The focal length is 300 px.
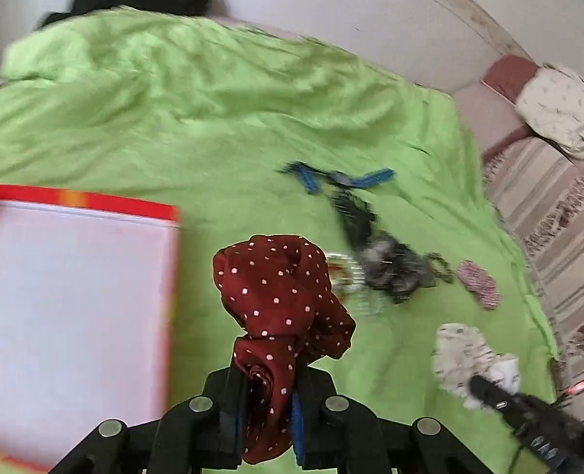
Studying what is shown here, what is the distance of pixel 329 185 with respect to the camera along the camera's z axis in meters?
0.488

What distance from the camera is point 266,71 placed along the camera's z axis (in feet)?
1.585

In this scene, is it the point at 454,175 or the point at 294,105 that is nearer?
the point at 294,105

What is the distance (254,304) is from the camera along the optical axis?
0.319 ft

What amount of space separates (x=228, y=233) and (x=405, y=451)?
0.297 metres

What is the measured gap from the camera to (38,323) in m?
0.172

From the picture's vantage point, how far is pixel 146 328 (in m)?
0.217

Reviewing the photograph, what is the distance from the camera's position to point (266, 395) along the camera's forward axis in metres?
0.084

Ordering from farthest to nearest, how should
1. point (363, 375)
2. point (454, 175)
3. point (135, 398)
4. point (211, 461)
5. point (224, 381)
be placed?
point (454, 175) → point (363, 375) → point (135, 398) → point (224, 381) → point (211, 461)

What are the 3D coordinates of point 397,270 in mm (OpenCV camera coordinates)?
(129, 39, 346)

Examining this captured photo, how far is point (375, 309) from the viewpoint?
339 mm

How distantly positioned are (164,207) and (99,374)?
0.180 m

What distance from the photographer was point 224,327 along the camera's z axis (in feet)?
0.830

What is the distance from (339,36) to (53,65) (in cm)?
71.5

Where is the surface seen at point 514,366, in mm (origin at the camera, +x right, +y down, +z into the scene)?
(185, 97, 176)

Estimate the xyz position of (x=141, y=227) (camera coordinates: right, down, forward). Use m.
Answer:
(-0.156, -0.013, 0.284)

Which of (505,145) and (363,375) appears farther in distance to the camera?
(505,145)

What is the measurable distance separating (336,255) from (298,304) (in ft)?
0.937

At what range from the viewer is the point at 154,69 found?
1.406ft

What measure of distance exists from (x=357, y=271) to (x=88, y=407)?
32.8 cm

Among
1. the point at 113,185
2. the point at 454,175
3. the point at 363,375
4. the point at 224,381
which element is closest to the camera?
the point at 224,381

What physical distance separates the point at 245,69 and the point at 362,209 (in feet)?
1.064

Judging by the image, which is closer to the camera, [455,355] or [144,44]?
[455,355]
